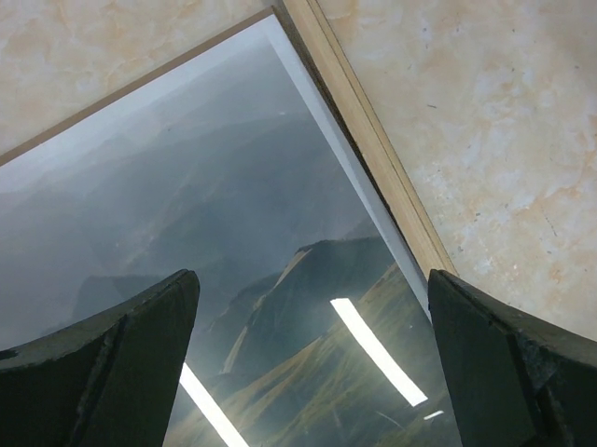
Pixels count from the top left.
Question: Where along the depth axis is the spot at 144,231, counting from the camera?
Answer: 0.283 m

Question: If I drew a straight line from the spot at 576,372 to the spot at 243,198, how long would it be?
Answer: 0.239 m

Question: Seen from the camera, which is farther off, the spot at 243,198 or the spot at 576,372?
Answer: The spot at 243,198

